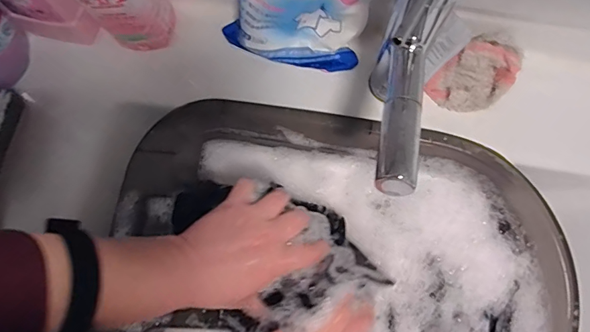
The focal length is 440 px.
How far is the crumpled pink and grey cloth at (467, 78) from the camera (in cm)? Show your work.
Opposite edges: (444, 108), (512, 44)
True size ≈ 10.1 cm
Size in the image = √((512 − 444)² + (108 − 44)²) = 93 px
Depth = focal length × true size ÷ size in the image = 440 × 10.1 ÷ 93 = 47.8 cm
